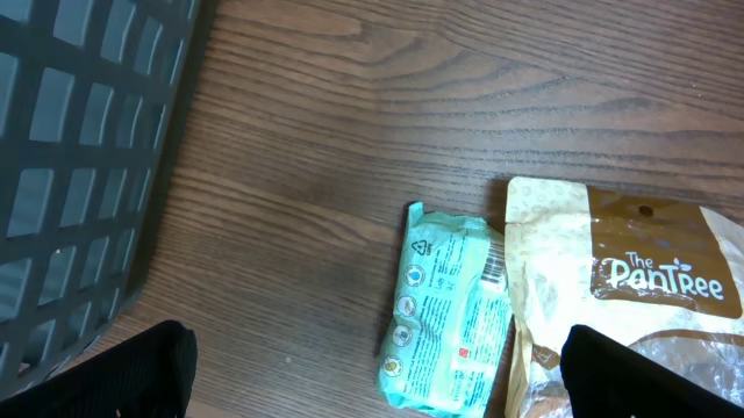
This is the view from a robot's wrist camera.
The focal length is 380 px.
Taking the teal packet located at <445, 338> as zero, is the gripper's sideways error toward the camera's right or left?
=> left
Starting from the centre of the picture, which direction leads toward the label located at <659, 260>, right or left?
=> right
Which sits closer to the frame's left border: the label located at <659, 260> or the teal packet located at <445, 338>?
=> the teal packet
Which is nearer to bumping into the bottom border of the picture: the label located at <659, 260> or the teal packet located at <445, 338>?
=> the teal packet
